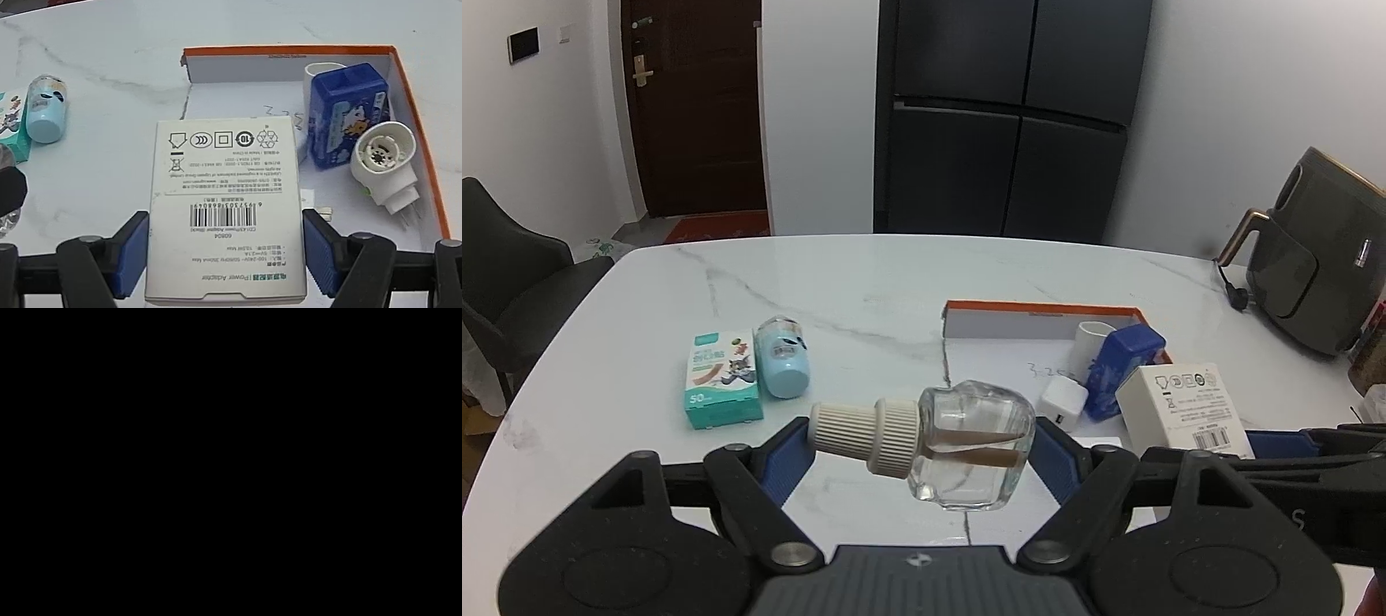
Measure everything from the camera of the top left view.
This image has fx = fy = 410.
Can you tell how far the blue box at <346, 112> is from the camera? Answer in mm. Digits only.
312
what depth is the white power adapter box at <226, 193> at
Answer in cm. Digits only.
13.8
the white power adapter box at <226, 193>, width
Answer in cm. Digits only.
5.2
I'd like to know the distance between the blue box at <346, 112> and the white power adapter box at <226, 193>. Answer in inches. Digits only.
8.0
